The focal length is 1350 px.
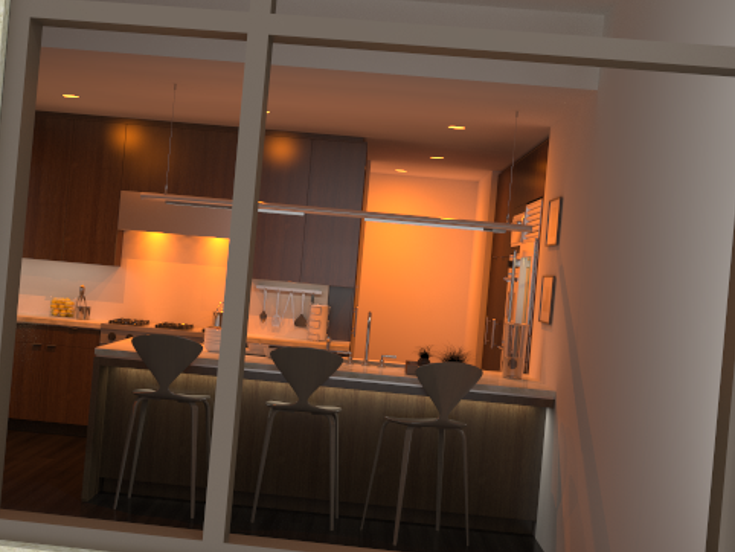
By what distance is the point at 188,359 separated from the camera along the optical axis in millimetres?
7733

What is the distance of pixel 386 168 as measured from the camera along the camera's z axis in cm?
1397

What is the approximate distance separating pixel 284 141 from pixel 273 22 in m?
6.87

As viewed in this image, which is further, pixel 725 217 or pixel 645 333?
pixel 645 333

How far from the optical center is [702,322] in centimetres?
473

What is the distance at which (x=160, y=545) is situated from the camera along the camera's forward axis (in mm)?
4063

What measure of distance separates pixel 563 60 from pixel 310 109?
5.31m

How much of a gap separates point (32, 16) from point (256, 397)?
175 inches

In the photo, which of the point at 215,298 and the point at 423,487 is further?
the point at 215,298

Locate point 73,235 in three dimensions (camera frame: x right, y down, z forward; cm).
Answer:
(-240, -33, 1091)

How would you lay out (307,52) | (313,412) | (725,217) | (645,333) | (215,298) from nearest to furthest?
(725,217) < (645,333) < (307,52) < (313,412) < (215,298)

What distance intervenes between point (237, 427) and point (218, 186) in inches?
272

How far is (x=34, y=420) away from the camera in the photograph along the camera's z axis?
416 inches

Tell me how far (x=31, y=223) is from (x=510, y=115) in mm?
4285

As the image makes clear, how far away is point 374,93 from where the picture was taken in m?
8.25

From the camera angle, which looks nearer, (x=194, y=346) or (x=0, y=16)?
(x=0, y=16)

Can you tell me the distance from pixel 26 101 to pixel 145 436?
440 cm

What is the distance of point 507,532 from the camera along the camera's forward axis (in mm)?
8321

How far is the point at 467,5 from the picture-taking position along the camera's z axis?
291 inches

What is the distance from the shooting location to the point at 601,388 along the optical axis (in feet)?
21.3

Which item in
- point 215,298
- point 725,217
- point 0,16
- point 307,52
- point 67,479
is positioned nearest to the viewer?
point 0,16

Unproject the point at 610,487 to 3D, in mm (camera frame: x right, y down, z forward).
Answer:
(1068, 931, 6071)

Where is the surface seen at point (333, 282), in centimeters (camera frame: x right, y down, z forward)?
(-28, 5, 1092)
